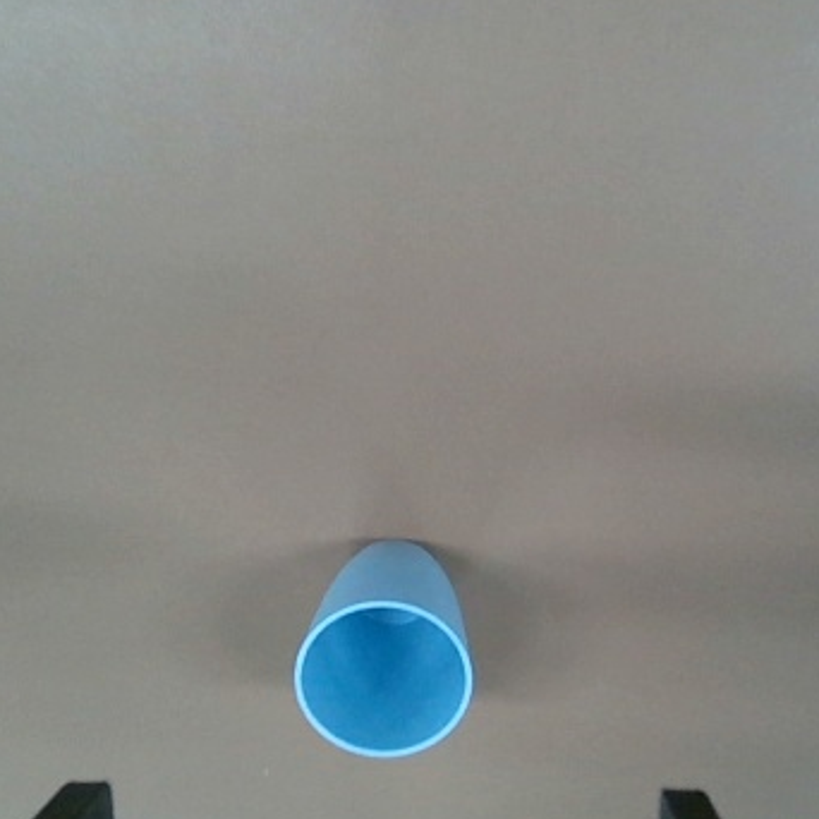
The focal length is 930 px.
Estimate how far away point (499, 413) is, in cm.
47.9
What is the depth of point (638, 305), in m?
0.46
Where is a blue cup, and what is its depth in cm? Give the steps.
Location: (384, 659)
Edges: (348, 747), (440, 563)
Apparent span = √((440 − 348)² + (747 − 563)²) = 206 px
Real span ≈ 10.5 cm
Depth = focal length × real span / apparent span = 930 × 10.5 / 206 = 47.4 cm
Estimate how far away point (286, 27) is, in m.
0.42
